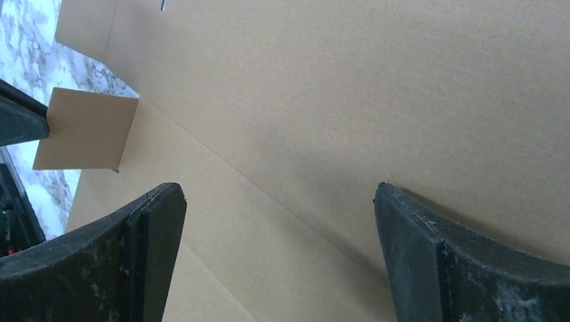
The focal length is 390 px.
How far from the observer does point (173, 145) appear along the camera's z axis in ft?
0.818

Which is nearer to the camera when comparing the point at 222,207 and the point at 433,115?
the point at 433,115

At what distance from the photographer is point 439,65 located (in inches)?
5.40

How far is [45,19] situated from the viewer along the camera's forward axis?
1.363 feet

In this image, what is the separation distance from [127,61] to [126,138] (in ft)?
0.187

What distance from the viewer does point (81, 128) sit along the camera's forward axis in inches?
10.31

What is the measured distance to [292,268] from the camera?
0.185 m

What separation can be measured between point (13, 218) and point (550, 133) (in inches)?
20.07

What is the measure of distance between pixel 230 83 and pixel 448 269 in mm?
160

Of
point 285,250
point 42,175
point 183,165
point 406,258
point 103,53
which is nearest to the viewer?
point 406,258

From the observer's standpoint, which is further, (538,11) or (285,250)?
(285,250)

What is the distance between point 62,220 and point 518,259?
40.1cm

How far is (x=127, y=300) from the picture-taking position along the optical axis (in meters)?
0.101

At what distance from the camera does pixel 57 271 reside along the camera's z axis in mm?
73

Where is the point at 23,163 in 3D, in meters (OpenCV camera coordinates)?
(-0.306, 0.003, 0.462)

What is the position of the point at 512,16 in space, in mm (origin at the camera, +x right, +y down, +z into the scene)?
(73, -46, 121)

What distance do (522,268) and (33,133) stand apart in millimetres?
260

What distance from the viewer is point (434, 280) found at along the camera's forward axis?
88 mm

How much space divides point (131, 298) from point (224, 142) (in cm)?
12.1

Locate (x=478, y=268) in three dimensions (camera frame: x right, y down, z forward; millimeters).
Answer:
(34, 19, 69)

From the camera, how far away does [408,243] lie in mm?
108

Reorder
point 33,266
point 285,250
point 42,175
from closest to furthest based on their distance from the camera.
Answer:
point 33,266 → point 285,250 → point 42,175

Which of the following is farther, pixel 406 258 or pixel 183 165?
pixel 183 165
